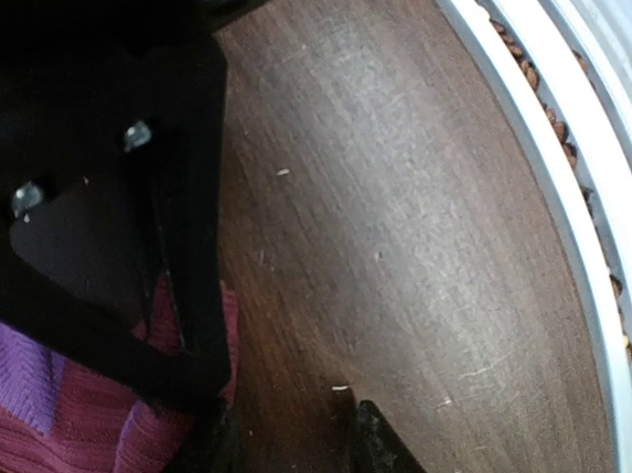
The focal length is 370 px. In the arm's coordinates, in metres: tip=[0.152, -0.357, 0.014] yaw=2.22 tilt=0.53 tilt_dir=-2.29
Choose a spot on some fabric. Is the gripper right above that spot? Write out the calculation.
Fabric: at (12, 407)
Spot straight below the gripper: (295, 407)
Offset right in the picture ≈ -0.089 m
Offset up in the picture ≈ -0.006 m
Picture right, in the arm's axes = (cos(yaw), sin(yaw)) = (cos(2.22), sin(2.22)) = (-0.605, 0.797)
Picture up, in the arm's axes = (-sin(yaw), cos(yaw)) = (-0.797, -0.605)
Move = offset right × picture right + offset up × picture up = -0.089 × (-0.605, 0.797) + (-0.006) × (-0.797, -0.605) = (0.059, -0.067) m
Goal = tip + move = (0.152, -0.357) + (0.059, -0.067) = (0.211, -0.424) m
Distance to move = √(0.059² + (-0.067)²) = 0.089 m
Lined up (within 0.02 m)? 0.089 ≥ 0.02, so no
